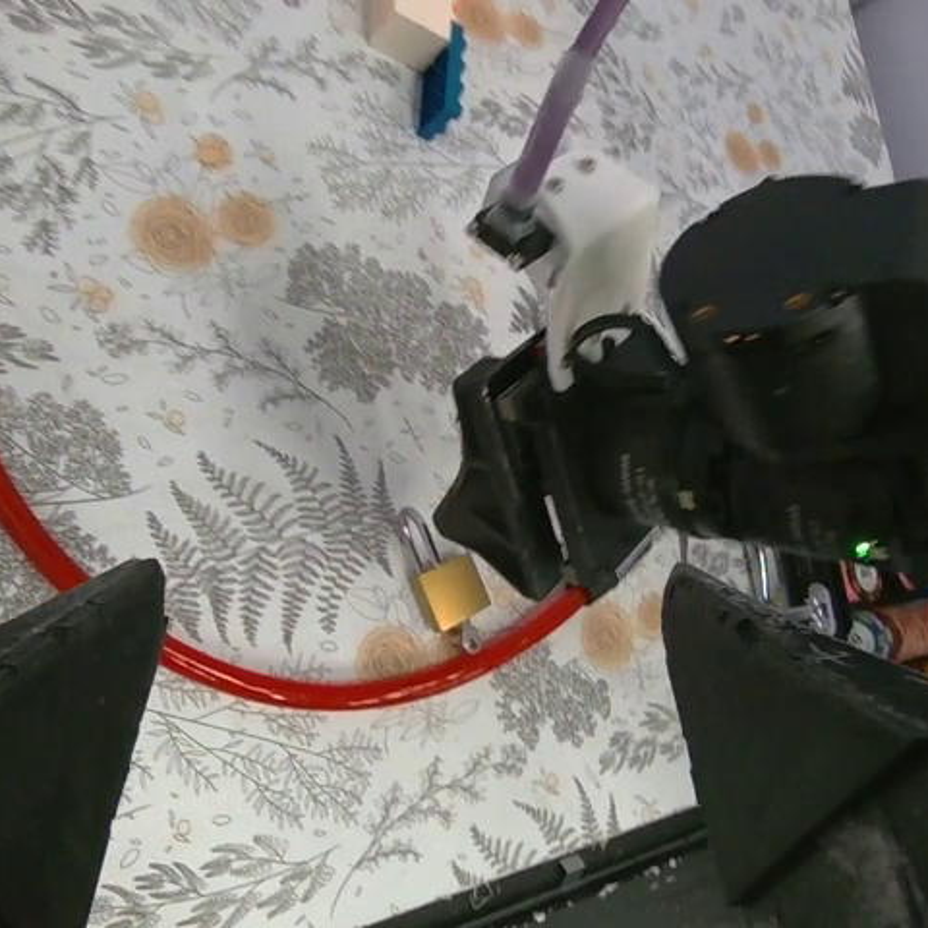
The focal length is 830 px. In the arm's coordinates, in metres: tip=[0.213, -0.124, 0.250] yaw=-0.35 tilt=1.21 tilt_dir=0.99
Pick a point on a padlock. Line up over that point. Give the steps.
Padlock: pixel (451, 590)
Going straight down, the gripper lands at: (114, 646)
Offset right in the image ≈ 0.162 m
Offset up in the image ≈ 0.034 m
Image right, in the arm's axes = (cos(yaw), sin(yaw)) = (cos(-0.35), sin(-0.35)) = (0.939, -0.343)
Image up, in the arm's axes = (-sin(yaw), cos(yaw)) = (0.343, 0.939)
Move = offset right * image right + offset up * image up = 0.162 * (0.939, -0.343) + 0.034 * (0.343, 0.939) = (0.164, -0.024) m
New position = tip + move = (0.213, -0.124) + (0.164, -0.024) = (0.377, -0.148) m
Distance to move = sqrt(0.164^2 + (-0.024)^2) = 0.166 m
Lined up before the move (within 0.02 m)? 0.166 >= 0.02, so no
